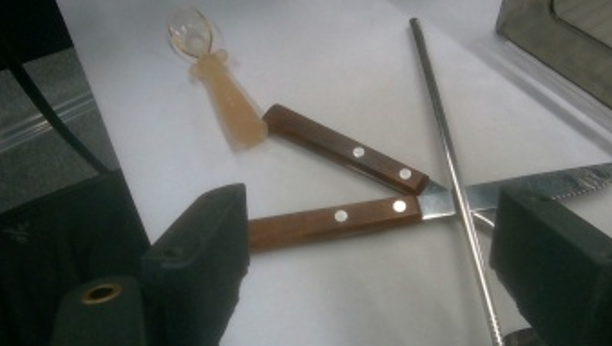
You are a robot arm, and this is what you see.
More than 49 cm between the camera and the amber handle at (216,84)?
a) No
b) Yes
a

Say how far the amber handle at (216,84) is from the point at (87,35).
a) 7 cm
b) 13 cm
b

Is the point at (62,44) in front of the point at (551,91), as seen from the camera?
a) No
b) Yes
a

